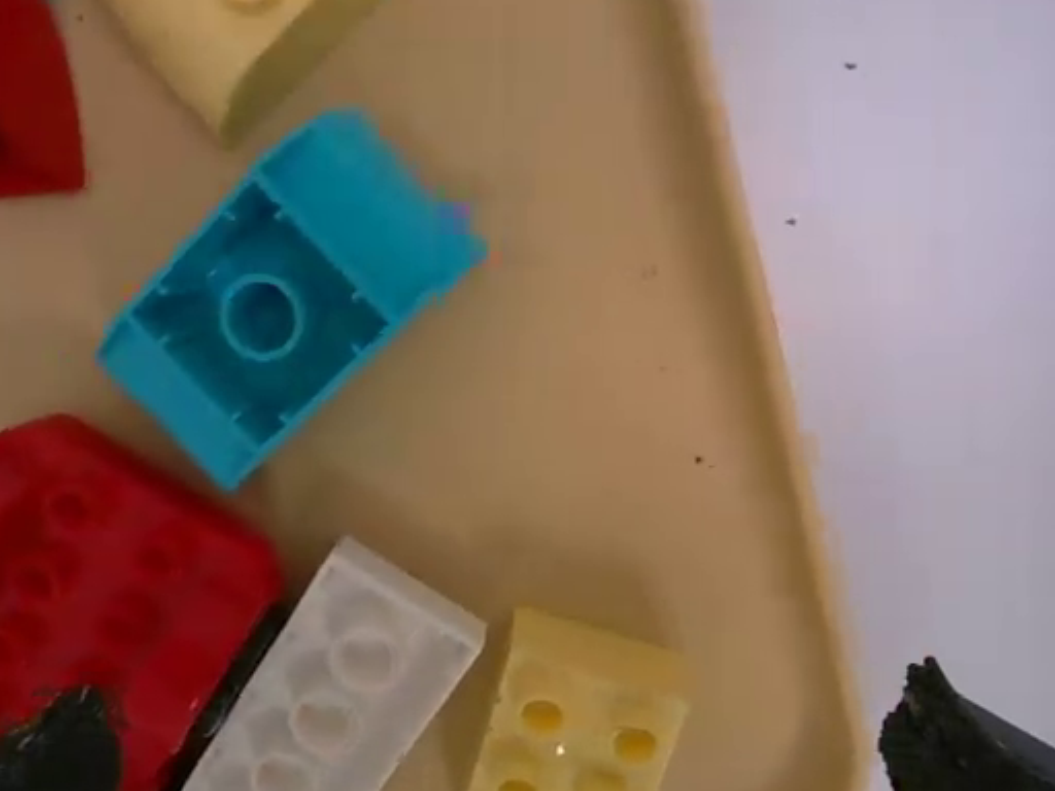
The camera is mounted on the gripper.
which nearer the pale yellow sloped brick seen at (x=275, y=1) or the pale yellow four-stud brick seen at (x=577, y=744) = the pale yellow sloped brick
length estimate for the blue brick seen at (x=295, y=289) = 2.3 in
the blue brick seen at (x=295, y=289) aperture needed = 1.3 in
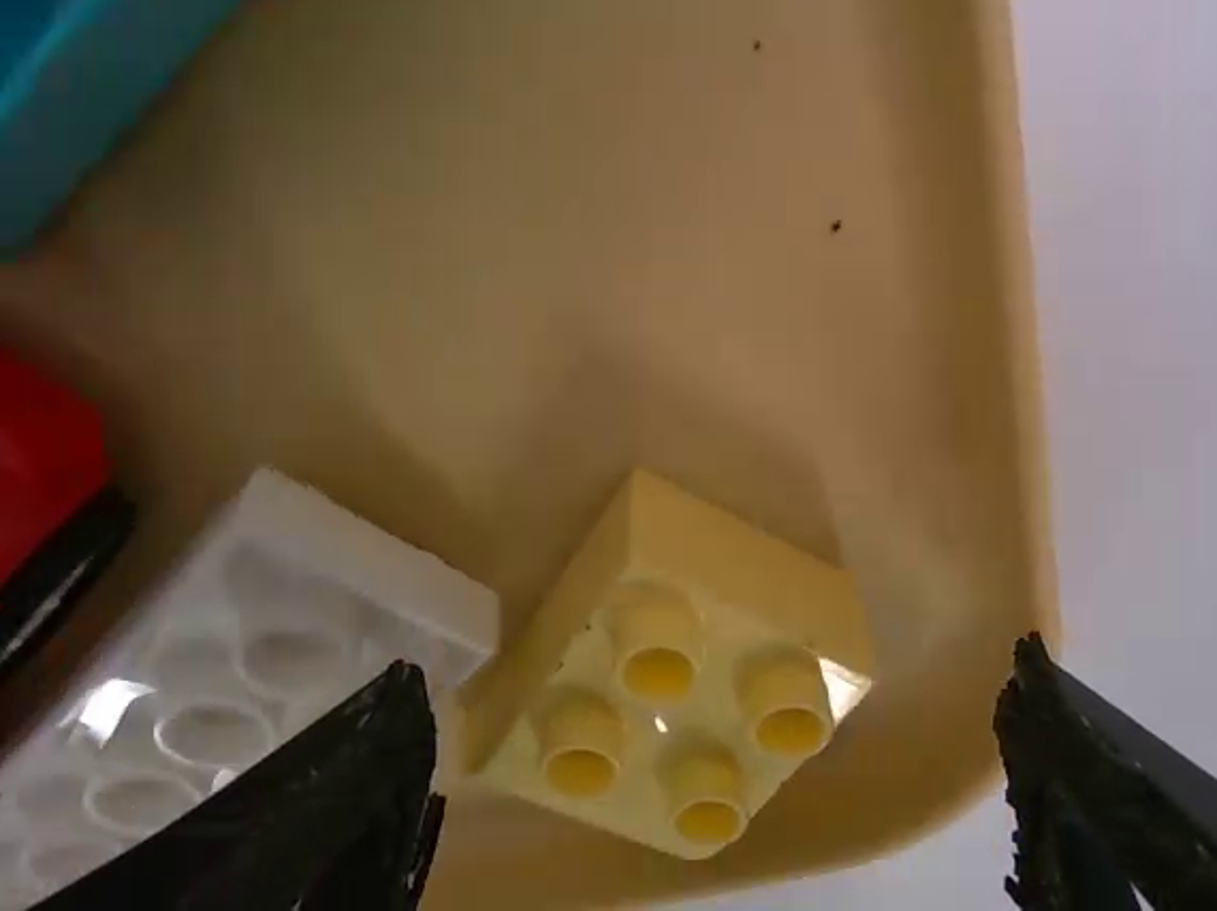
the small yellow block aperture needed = 1.4 in
